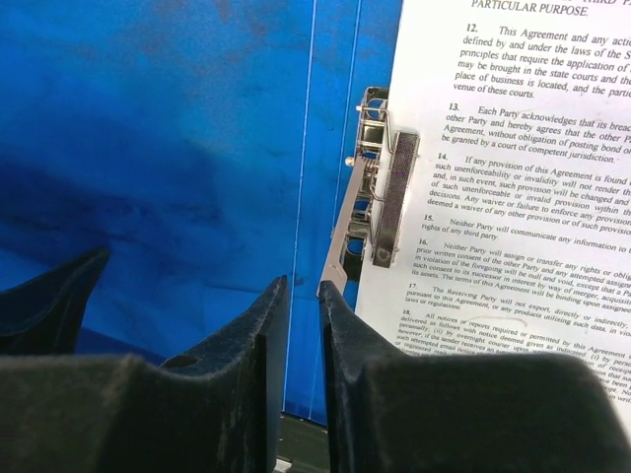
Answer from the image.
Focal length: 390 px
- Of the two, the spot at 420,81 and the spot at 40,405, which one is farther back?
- the spot at 420,81
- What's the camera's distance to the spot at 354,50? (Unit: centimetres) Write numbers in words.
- sixteen centimetres
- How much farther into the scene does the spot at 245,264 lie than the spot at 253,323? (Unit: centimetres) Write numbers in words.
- twelve centimetres
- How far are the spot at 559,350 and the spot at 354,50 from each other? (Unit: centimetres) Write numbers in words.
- twenty centimetres
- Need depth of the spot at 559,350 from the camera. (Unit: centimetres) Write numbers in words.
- twenty-two centimetres
